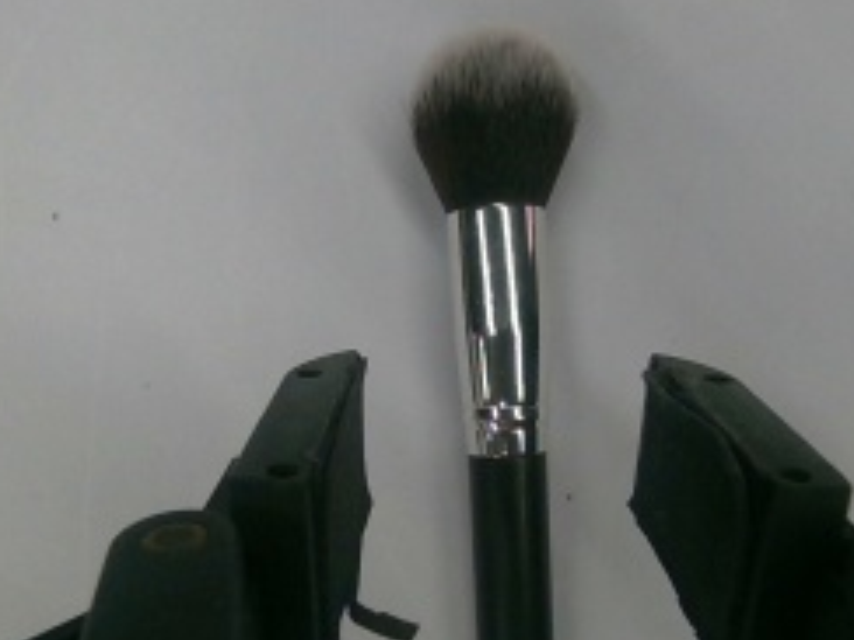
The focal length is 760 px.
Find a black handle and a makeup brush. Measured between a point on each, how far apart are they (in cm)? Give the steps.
Black handle: at (509, 477), depth ≈ 15.5 cm
Makeup brush: at (491, 103), depth ≈ 14.5 cm
Difference in the image plane ≈ 7.3 cm
Depth difference = 15.5 - 14.5 = 1.0 cm
Total distance = √(difference in the image plane² + depth difference²) = √(7.3² + 1.0²) = 7.4 cm
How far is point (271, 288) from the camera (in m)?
0.172
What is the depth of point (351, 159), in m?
0.170
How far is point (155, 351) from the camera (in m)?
0.172
